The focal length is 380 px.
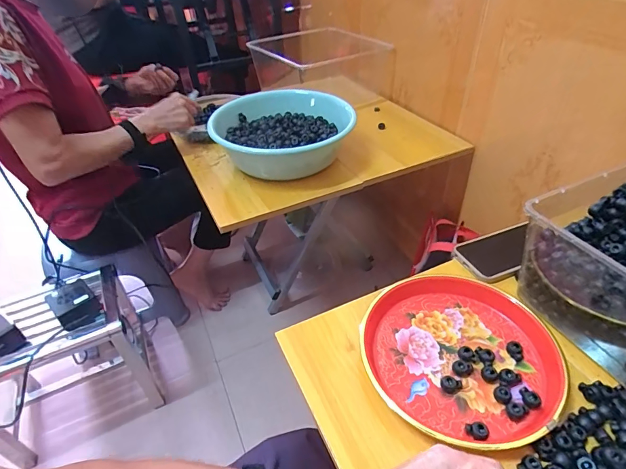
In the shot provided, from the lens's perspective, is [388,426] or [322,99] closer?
[388,426]

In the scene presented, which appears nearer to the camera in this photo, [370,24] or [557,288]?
[557,288]

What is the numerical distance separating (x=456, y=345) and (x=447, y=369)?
0.120 ft

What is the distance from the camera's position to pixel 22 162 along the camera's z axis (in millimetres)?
614

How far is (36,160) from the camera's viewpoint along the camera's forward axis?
609mm

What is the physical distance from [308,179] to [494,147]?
389 millimetres

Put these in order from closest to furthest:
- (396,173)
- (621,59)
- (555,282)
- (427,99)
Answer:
(555,282) → (621,59) → (396,173) → (427,99)

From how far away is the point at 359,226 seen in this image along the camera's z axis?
109.6 cm

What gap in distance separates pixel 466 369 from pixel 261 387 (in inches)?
23.82

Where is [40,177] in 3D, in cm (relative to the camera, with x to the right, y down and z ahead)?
(-44.8, -9.3, 63.0)

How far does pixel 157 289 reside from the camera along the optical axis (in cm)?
95.0

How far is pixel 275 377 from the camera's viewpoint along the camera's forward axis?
917mm

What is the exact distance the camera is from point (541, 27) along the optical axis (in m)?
0.589

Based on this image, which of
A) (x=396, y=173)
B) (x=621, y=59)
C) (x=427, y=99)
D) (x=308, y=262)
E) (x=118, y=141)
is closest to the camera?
(x=621, y=59)

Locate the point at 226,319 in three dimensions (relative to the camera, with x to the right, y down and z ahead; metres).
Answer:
(-0.243, 0.240, 1.081)

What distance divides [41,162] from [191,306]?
1.895 feet

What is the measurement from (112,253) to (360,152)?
0.601 m

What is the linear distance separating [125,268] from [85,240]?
0.110 m

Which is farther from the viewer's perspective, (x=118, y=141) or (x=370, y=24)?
(x=370, y=24)

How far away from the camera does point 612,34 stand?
0.509 metres

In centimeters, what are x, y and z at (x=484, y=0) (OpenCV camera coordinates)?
(29.5, -40.2, 65.8)

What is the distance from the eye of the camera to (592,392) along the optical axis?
0.404 m

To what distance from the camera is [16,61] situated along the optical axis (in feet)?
1.733
